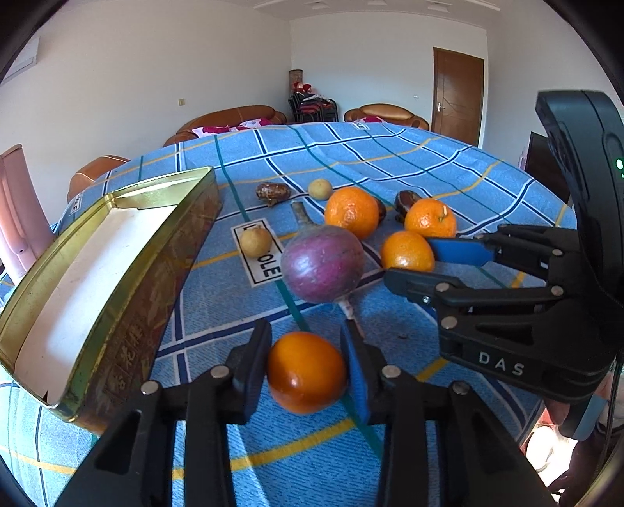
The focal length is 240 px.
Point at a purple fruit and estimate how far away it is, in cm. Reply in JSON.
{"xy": [323, 259], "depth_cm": 12.4}
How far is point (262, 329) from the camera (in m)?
0.105
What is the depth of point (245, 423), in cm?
6.3
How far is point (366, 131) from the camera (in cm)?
44.8
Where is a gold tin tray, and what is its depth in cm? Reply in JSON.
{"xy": [113, 363], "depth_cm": 8.3}
